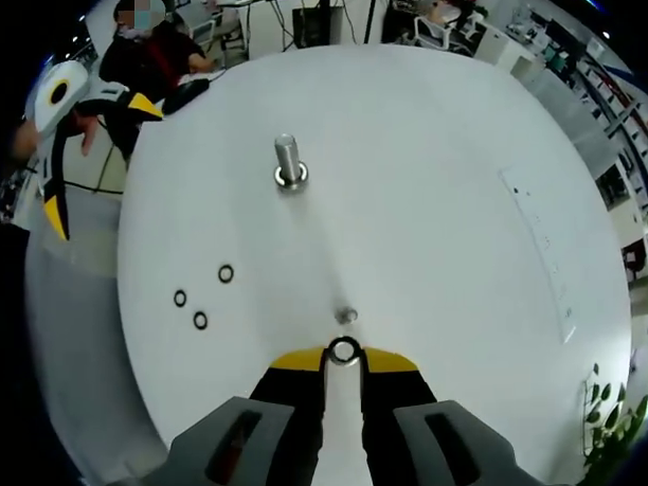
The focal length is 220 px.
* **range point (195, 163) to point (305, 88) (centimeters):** 20.9
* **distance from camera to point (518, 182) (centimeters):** 24.7
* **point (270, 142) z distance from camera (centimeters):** 26.3
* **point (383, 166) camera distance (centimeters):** 24.7
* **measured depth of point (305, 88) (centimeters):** 30.6
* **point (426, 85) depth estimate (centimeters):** 32.1
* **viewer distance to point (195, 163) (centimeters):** 25.8
